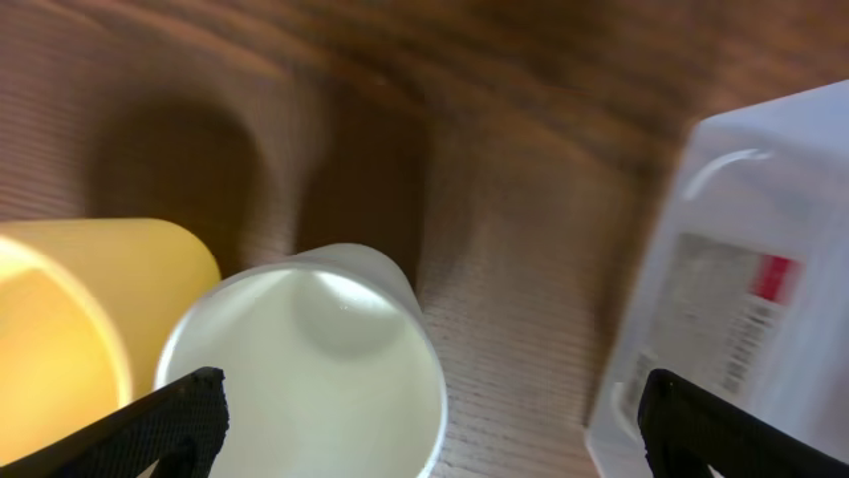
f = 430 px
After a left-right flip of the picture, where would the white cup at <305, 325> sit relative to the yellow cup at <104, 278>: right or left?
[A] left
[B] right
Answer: A
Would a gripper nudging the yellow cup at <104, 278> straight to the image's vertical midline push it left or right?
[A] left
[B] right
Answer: B
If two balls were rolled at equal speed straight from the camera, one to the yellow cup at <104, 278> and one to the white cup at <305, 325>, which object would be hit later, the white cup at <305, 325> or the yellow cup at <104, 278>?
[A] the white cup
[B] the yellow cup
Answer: A
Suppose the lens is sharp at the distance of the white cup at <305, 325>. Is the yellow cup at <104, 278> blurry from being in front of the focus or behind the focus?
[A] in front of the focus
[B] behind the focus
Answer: A
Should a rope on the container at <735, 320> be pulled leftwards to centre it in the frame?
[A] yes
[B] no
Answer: A
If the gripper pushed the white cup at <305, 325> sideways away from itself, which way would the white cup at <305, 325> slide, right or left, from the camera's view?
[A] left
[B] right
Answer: A
